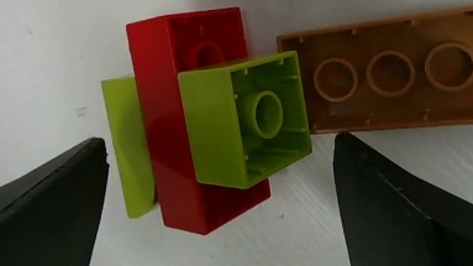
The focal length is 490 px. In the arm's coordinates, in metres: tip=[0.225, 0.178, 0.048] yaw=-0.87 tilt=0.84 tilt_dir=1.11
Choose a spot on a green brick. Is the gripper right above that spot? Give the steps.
Green brick: pixel (247, 123)
Spot straight below the gripper: (220, 147)
Gap right in the image ~ 0.015 m
Gap up in the image ~ 0.011 m
Image right, in the arm's axes = (cos(yaw), sin(yaw)) = (cos(-0.87), sin(-0.87)) = (0.645, -0.764)
Image up, in the arm's axes = (-sin(yaw), cos(yaw)) = (0.764, 0.645)
Move = gap right * image right + gap up * image up = 0.015 * (0.645, -0.764) + 0.011 * (0.764, 0.645) = (0.018, -0.004) m
New position = tip + move = (0.225, 0.178) + (0.018, -0.004) = (0.243, 0.174) m
Length of the move = sqrt(0.018**2 + (-0.004)**2) = 0.018 m
Lined up (within 0.02 m)? 0.018 < 0.02, so yes
